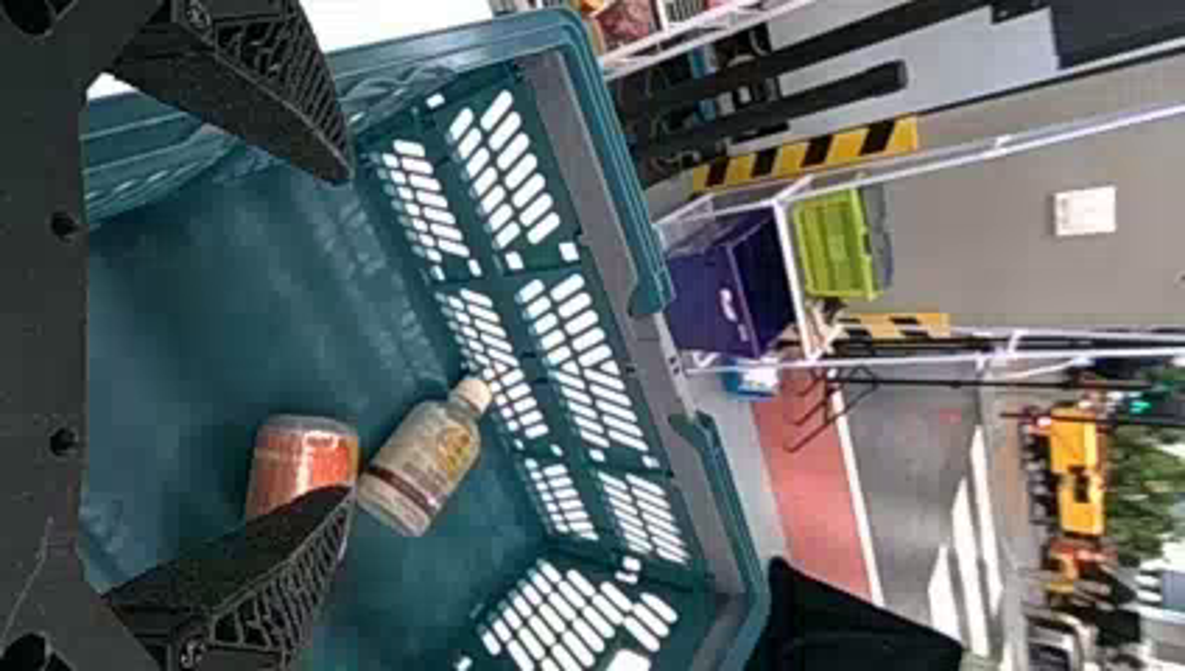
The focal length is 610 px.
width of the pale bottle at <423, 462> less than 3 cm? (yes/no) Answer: No.
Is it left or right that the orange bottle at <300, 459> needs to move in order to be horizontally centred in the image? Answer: Right.
